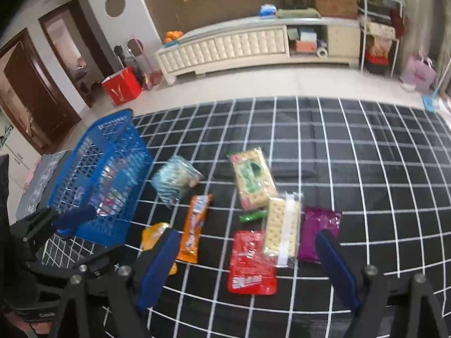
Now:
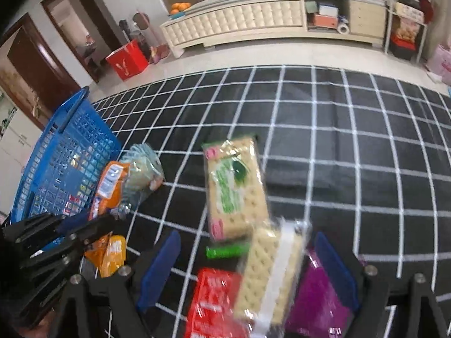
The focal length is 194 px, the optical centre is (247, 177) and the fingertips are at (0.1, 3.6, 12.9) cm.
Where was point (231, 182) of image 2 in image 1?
[251, 175]
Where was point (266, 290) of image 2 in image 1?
[282, 234]
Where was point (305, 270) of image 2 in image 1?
[303, 222]
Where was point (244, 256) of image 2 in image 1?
[265, 217]
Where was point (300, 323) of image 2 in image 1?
[306, 254]
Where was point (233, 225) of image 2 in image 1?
[256, 199]
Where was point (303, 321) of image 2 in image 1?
[308, 253]
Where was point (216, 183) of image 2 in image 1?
[241, 176]
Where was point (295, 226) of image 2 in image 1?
[294, 196]
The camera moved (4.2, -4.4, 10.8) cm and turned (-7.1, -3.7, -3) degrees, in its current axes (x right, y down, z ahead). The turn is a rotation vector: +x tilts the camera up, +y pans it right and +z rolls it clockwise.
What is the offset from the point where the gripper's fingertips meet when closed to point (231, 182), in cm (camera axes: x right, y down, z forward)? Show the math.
In image 1: (251, 175)
Lens distortion: small
Corrected for the turn = (251, 175) rotated by (7.1, 3.7, 3) degrees = (264, 151)
Parallax in x = 264 - 231 = 33 px
Pixels from centre = 264 - 247 = 17 px
Depth = (focal length * move right - pixels from centre * move ahead) / parallax = (194 * 4.2 - 17 * 10.8) / 33 = (814.8 - 183.6) / 33 = 631.2 / 33 = 19.1 cm
Right of the camera = (x - centre x) * depth / focal length = (231 - 247) * 19.1 / 194 = -1.6 cm
Down from the camera = (y - centre y) * depth / focal length = (182 - 177) * 19.1 / 194 = 0.5 cm
Offset = (right, down, depth) - fingertips = (-1.6, 0.5, 19.1) - (0.1, 3.6, 12.9) = (-1.7, -3.1, 6.2) cm
Between the fingers? no
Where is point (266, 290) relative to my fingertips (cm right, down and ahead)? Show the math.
In image 1: (282, 234)
Lens distortion: too large to triangulate
Depth: about 13.2 cm
Right of the camera: about 1.5 cm
Down from the camera: about 8.9 cm
Offset = (right, down, depth) - fingertips = (1.5, 8.9, 13.2) - (0.1, 3.6, 12.9) = (1.4, 5.3, 0.3) cm
Between the fingers? no
